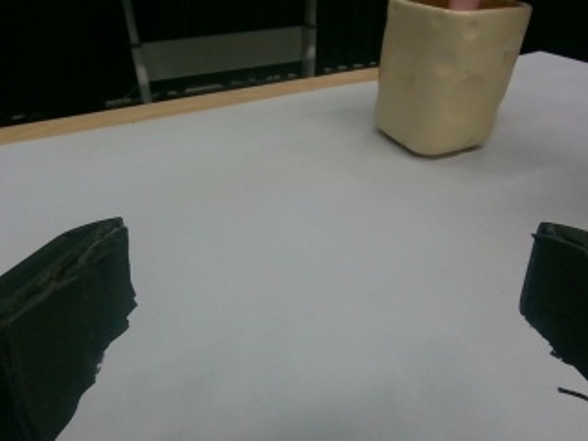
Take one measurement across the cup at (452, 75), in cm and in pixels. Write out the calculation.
True size ≈ 9.8 cm
Edge pixels: (379, 69), (507, 81)
Apparent size = √((507 - 379)² + (81 - 69)²) = 129 px
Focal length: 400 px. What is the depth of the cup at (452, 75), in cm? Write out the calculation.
Depth = focal length · true size / apparent size = 400 · 9.8 / 129 = 30.4 cm
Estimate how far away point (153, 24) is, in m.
1.52
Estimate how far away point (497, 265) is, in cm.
23.0
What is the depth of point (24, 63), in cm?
146.3
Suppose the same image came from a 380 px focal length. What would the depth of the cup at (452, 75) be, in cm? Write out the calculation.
Depth = focal length · true size / apparent size = 380 · 9.8 / 129 = 28.9 cm
